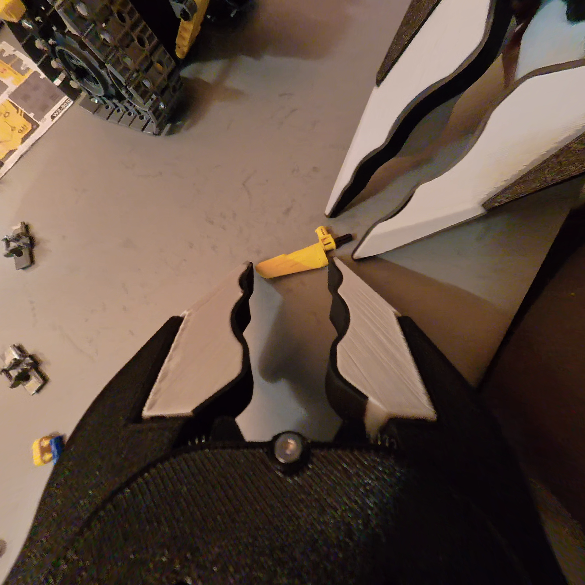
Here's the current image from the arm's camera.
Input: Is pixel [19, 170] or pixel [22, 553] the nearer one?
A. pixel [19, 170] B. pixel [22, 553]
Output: B
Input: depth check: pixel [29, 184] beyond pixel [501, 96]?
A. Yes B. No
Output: A
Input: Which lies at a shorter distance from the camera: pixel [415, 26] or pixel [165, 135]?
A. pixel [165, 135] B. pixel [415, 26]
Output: B
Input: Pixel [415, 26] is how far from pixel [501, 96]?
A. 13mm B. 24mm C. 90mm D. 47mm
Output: D
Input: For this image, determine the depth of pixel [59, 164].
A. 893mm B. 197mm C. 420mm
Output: B
